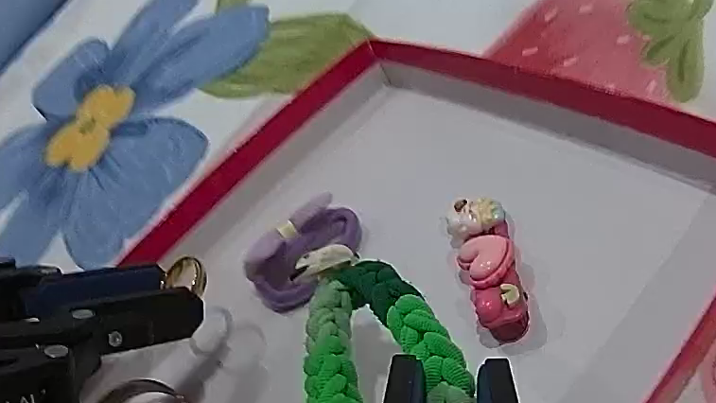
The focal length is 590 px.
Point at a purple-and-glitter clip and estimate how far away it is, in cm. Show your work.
Position in the image: (318, 224)
Edge pixels: (258, 293), (344, 207)
Apparent size = sqrt((344 - 258)**2 + (293 - 207)**2) = 122 px
Real size ~ 4.9 cm
Distance from the camera = focal length * real size / apparent size = 590 * 4.9 / 122 = 23.7 cm
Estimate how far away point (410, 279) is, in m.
0.211
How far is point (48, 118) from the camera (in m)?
0.386
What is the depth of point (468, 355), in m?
0.184
